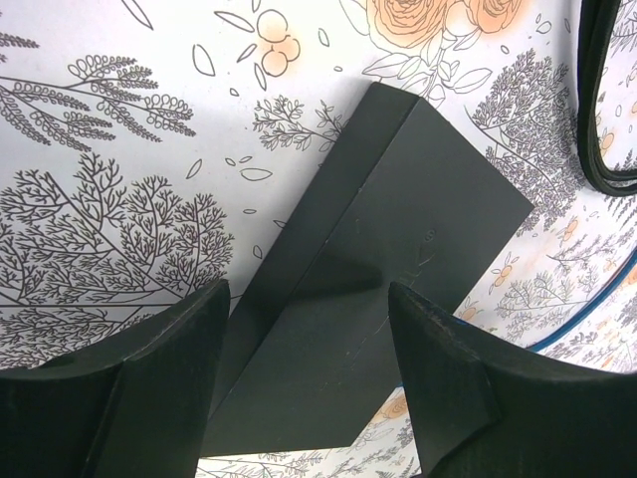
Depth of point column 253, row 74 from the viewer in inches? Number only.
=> 4.6
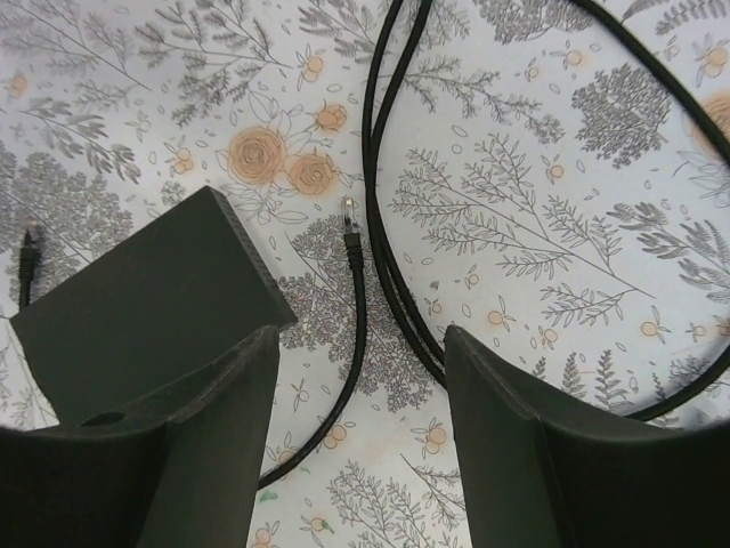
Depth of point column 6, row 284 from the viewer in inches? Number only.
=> 12.4
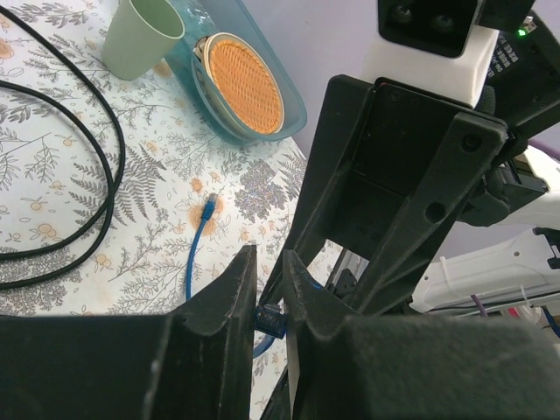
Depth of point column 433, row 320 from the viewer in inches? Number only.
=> 1.3
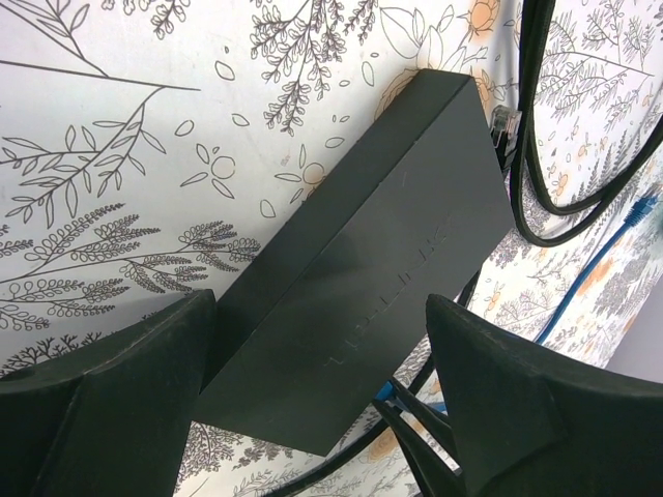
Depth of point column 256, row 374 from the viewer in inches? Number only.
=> 5.8
